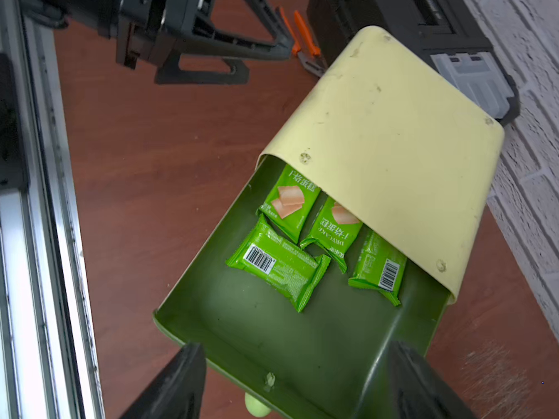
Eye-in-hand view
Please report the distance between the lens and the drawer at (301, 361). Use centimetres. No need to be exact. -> 25cm or so.
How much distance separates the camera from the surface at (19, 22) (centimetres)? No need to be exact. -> The surface at (19, 22) sits about 43cm away.
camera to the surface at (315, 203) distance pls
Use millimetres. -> 270mm from the camera.
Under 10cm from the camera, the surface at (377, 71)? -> No.
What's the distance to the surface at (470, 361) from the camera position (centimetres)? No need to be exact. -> Roughly 44cm from the viewpoint.
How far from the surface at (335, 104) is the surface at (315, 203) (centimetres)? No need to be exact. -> Around 9cm, point to point.
